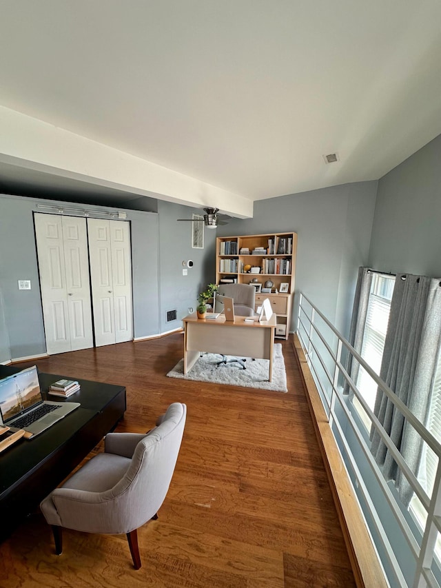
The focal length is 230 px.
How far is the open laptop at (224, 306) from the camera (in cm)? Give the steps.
Edge pixels: (225, 296), (225, 321)
Physical size ≈ 30.9 cm
Size in the image = 321 − 296 = 25 px
Depth = focal length × physical size / size in the image = 230 × 30.9 / 25 = 284.3 cm
